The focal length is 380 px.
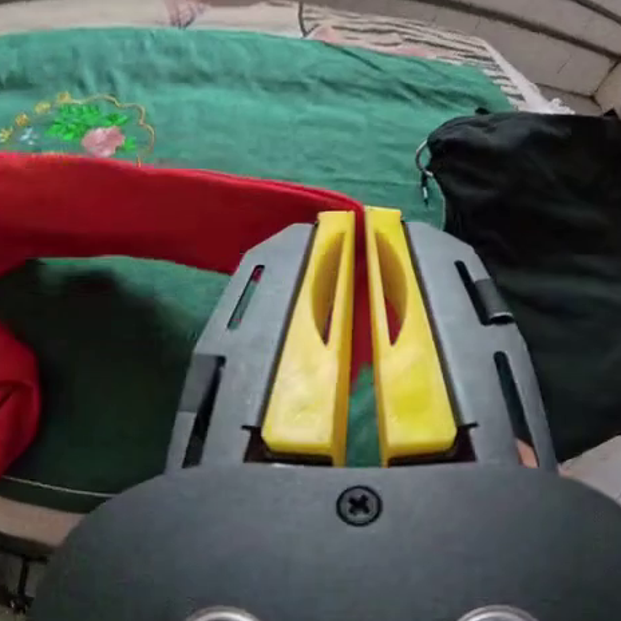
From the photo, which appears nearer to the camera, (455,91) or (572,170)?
(572,170)

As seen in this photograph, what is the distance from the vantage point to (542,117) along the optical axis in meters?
0.466

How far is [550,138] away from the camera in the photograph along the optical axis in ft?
1.466

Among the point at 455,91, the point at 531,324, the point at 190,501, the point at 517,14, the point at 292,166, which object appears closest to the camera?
the point at 190,501

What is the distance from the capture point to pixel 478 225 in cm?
45.6

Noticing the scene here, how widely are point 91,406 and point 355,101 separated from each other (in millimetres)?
718

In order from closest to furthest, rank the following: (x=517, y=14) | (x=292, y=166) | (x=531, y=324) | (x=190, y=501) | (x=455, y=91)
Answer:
1. (x=190, y=501)
2. (x=531, y=324)
3. (x=292, y=166)
4. (x=455, y=91)
5. (x=517, y=14)

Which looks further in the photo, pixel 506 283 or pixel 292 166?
pixel 292 166

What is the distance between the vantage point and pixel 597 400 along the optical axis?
35.6 centimetres

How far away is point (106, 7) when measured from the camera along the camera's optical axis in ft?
2.487

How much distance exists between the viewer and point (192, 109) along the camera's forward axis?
2.040 ft

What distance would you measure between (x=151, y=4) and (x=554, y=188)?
111.3 cm

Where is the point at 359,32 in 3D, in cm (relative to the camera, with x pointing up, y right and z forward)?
(76.8, 11.5, 85.5)

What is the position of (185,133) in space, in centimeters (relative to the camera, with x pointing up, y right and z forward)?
(29.4, -22.8, 59.3)

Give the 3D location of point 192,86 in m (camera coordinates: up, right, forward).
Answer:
(0.431, -0.256, 0.654)

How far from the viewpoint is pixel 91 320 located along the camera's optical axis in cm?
44.2

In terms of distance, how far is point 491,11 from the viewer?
4.641 feet

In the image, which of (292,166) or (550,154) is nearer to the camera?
(550,154)

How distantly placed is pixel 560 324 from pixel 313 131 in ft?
1.737

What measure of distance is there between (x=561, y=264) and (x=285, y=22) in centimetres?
92.4

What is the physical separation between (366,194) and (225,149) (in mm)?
252

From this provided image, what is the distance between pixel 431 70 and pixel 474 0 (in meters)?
1.225

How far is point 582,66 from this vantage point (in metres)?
1.786
